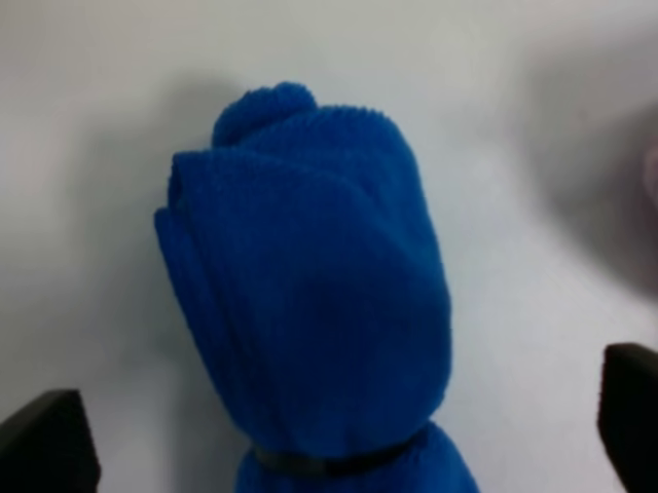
Input: What's the range from the camera to the spot at pixel (598, 156)?
[a] 11.4 inches [b] 6.9 inches
Output: [b] 6.9 inches
Input: What depth would a depth sensor at the camera report for the spot at pixel (587, 50)?
[a] 1.5 inches [b] 6.8 inches [c] 14.6 inches [d] 3.2 inches
Output: [b] 6.8 inches
Input: Checking: how far is the spot at pixel (635, 308) from my camera right now?
[a] 17.2 inches [b] 7.0 inches [c] 11.0 inches [d] 4.5 inches
Output: [b] 7.0 inches
Input: Looking at this photo, what's the depth of the spot at pixel (610, 150)?
[a] 25.5 inches [b] 6.9 inches [c] 13.2 inches
Output: [b] 6.9 inches
Input: Need depth of the spot at pixel (587, 177) from the camera.
[a] 6.9 inches [b] 2.7 inches [c] 4.3 inches
Output: [a] 6.9 inches
